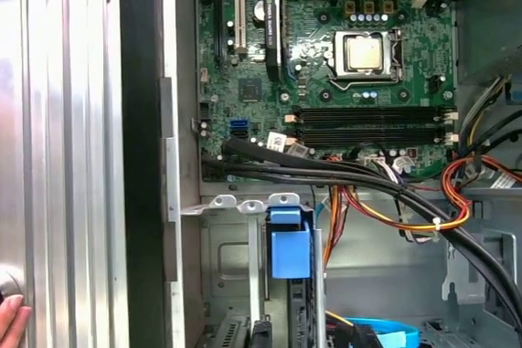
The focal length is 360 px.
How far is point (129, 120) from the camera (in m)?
0.181
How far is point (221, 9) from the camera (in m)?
0.336
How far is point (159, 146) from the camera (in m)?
0.183
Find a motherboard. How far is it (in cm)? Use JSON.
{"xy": [324, 61], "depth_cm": 34.3}
